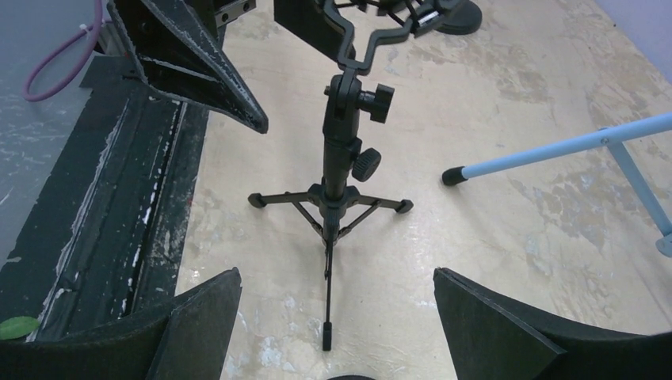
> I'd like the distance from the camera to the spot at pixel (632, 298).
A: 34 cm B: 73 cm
A
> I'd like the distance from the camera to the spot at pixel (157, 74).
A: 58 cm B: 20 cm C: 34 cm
B
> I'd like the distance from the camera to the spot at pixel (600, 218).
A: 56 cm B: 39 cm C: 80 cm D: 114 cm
B
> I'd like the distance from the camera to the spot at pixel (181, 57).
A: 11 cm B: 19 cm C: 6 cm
B
